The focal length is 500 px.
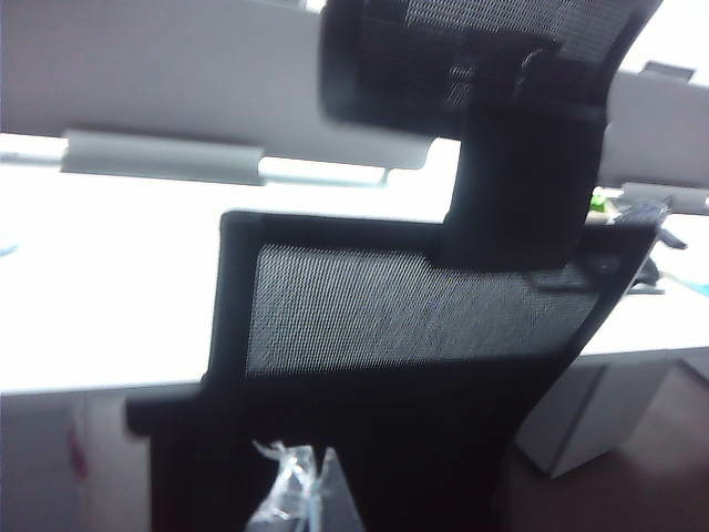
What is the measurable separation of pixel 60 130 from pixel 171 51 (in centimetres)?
25.3

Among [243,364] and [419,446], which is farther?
[419,446]

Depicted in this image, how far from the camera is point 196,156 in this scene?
0.987 m

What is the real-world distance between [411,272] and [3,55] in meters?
0.850

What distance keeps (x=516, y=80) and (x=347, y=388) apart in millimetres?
352

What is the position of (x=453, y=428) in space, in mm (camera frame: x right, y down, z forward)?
(116, 207, 649)

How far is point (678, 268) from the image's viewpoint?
3.619 ft

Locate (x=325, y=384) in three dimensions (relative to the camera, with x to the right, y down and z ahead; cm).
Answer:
(-4.1, 12.4, 53.5)

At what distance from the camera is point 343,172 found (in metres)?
1.210

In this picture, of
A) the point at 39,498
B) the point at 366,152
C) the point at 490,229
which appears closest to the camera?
the point at 490,229

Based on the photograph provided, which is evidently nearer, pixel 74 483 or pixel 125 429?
pixel 125 429

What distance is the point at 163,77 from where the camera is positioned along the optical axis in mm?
957

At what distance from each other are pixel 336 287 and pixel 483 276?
0.486 ft

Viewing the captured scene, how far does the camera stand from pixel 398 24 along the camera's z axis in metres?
0.375

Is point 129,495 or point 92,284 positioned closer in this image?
point 92,284

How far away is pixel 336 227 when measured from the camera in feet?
1.231

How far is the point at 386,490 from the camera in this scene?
674mm

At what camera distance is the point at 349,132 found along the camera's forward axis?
1162mm

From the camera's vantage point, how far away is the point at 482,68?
1.376ft

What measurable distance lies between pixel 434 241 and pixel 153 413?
0.402m

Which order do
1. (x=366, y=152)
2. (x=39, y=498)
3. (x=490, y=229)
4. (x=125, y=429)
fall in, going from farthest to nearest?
(x=366, y=152) > (x=39, y=498) > (x=125, y=429) > (x=490, y=229)

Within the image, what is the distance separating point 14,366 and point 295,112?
77.2cm

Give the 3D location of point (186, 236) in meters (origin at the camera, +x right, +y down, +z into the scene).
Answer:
(-0.268, -0.047, 0.763)
